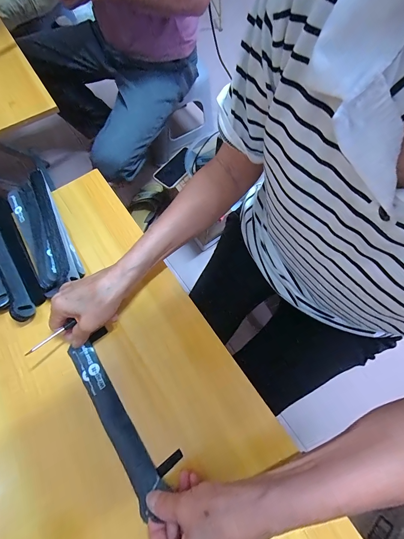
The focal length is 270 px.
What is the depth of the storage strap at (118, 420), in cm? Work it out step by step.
Edge pixels: (80, 347), (158, 520)
Physical size ≈ 21.9 cm
Size in the image = √((158 - 80)² + (520 - 347)²) = 190 px
Distance = focal length · physical size / size in the image = 270 · 21.9 / 190 = 31.1 cm
